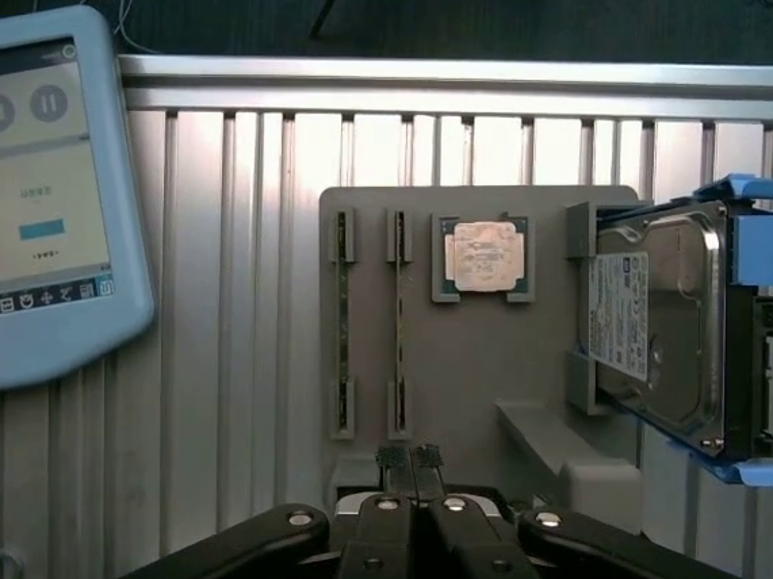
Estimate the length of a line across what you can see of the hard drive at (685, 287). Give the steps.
True span: about 10.2 cm
Edges: (676, 438), (691, 199)
Span in pixels = sqrt((691 - 676)^2 + (438 - 199)^2) = 239 px
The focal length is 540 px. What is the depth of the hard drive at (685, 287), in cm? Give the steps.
Depth = focal length * true span / span in pixels = 540 * 10.2 / 239 = 23.0 cm
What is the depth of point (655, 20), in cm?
115.2
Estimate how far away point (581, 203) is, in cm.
32.1
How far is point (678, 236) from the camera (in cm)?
22.3
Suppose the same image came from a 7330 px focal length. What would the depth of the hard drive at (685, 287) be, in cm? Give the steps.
Depth = focal length * true span / span in pixels = 7330 * 10.2 / 239 = 312.8 cm
